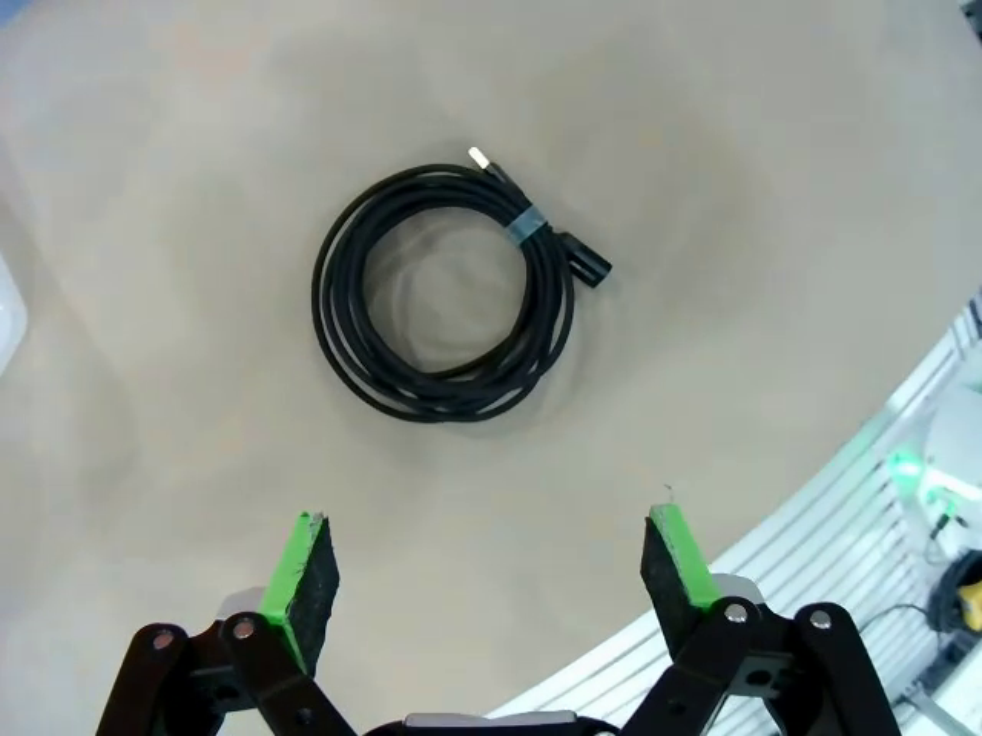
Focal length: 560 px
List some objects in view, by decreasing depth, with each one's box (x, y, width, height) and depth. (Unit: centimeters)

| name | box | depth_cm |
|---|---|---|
| white plastic object | [918, 385, 64, 173] | 45.4 |
| coiled black cable | [311, 149, 300, 274] | 27.6 |

